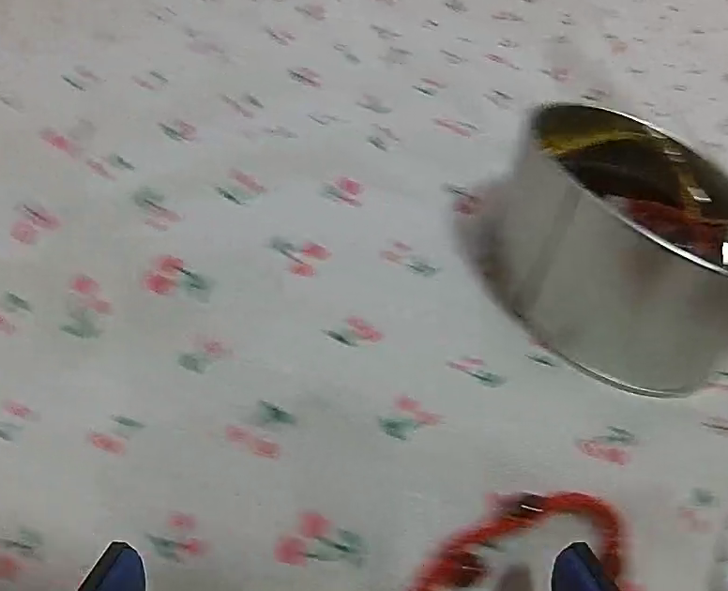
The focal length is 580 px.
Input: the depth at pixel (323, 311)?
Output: About 16.2 centimeters
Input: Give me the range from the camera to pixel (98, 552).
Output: About 11.6 centimeters
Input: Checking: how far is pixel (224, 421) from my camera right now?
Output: About 14.0 centimeters
